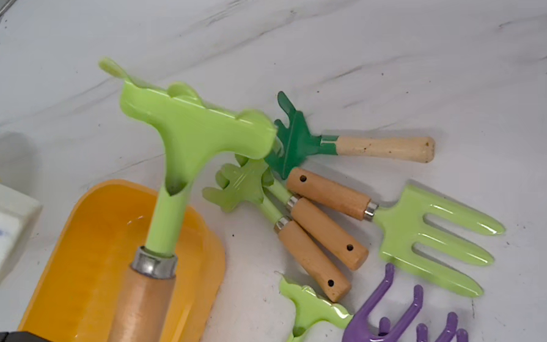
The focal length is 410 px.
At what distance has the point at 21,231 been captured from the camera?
0.169m

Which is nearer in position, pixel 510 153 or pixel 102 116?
pixel 510 153

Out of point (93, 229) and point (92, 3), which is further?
point (92, 3)

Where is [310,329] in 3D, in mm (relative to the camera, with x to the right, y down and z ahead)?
(34, 135, 364)

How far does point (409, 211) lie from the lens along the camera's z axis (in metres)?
0.363

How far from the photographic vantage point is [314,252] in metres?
0.368

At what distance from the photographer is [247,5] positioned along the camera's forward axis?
0.523 metres

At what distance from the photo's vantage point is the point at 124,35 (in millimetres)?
573

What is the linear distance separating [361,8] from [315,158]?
17.0cm

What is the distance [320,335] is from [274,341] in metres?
0.043

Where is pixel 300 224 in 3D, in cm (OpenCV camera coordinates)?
(2.6, 4.8, 38.6)

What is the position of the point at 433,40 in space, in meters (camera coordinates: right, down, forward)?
(0.164, -0.122, 0.426)

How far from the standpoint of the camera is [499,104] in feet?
1.249

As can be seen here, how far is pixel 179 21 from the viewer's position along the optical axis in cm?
55.0

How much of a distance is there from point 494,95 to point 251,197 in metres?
0.250

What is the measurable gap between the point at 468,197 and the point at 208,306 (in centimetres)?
25.3

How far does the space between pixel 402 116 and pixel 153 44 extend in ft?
1.087

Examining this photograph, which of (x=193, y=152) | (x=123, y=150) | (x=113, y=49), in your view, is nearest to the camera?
(x=193, y=152)

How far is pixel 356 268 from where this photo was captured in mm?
361

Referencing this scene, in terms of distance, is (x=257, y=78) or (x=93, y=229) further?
(x=257, y=78)

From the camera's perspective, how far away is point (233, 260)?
0.411m

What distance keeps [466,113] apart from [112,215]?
1.208 ft

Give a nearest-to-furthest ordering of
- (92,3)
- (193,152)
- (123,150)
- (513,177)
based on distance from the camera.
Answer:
1. (193,152)
2. (513,177)
3. (123,150)
4. (92,3)
